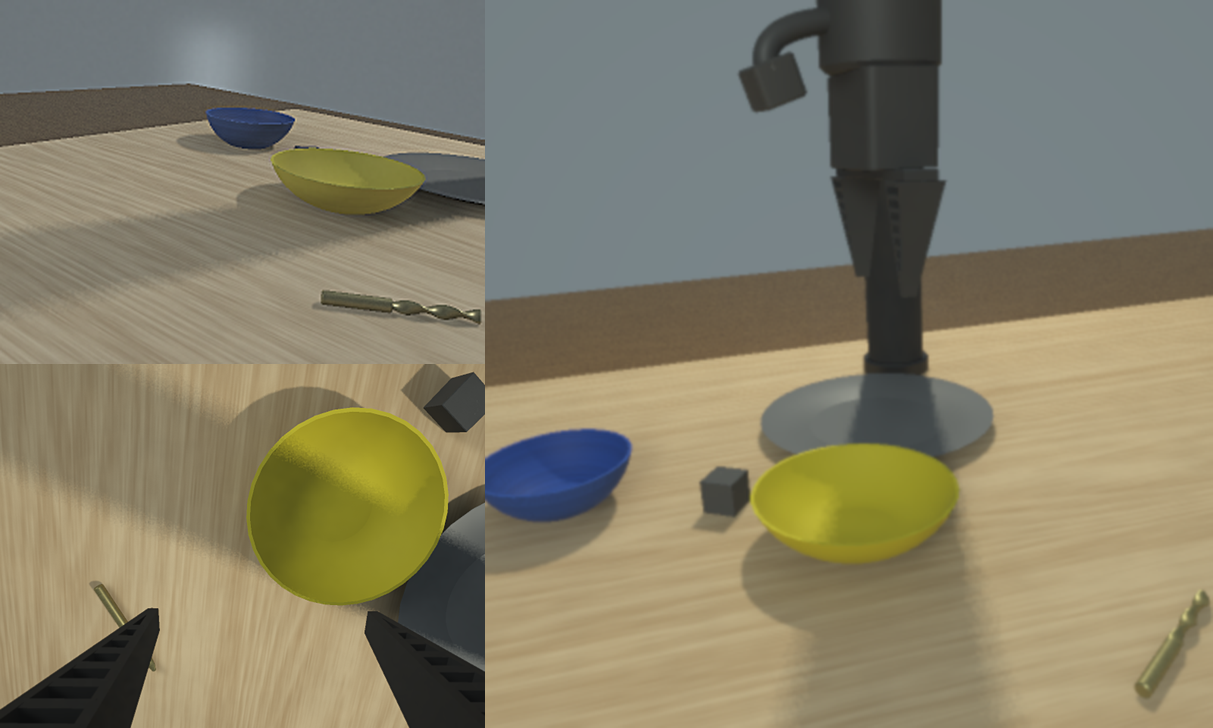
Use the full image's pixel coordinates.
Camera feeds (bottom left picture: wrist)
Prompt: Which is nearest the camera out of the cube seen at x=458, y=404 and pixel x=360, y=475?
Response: The cube seen at x=458, y=404.

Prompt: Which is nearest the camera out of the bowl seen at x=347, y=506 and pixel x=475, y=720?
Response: Pixel x=475, y=720.

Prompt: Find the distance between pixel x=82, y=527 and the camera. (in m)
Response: Roughly 0.343 meters.

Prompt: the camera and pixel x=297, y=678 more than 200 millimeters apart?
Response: Yes.

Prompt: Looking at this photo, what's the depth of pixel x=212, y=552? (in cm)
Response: Roughly 35.1 centimeters.

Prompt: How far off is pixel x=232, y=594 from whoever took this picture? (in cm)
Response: Roughly 36.4 centimeters.

